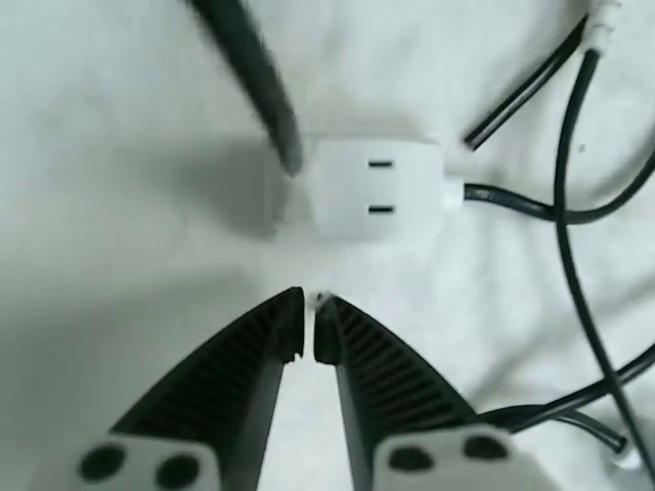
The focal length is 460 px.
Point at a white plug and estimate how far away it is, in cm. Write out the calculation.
Pixel: (374, 188)
Edge pixels: (307, 189), (462, 189)
Apparent size = 462 − 307 = 155 px
Actual size ≈ 4.8 cm
Distance from the camera = focal length × actual size ÷ apparent size = 460 × 4.8 ÷ 155 = 14.2 cm
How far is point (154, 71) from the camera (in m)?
0.139
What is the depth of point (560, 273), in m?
0.149
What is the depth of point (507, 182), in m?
0.147
